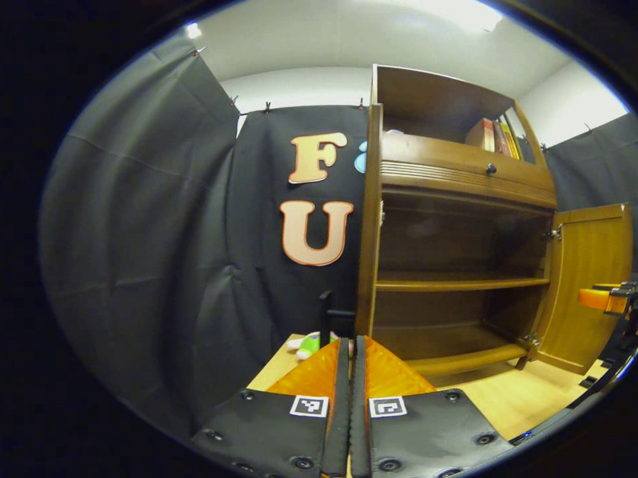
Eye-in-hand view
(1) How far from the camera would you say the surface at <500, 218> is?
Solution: 57.9 centimetres.
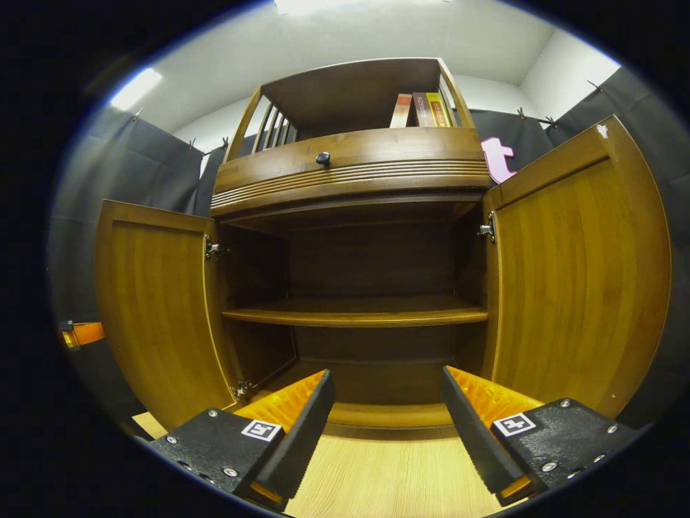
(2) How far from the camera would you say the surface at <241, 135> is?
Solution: 48.2 centimetres.
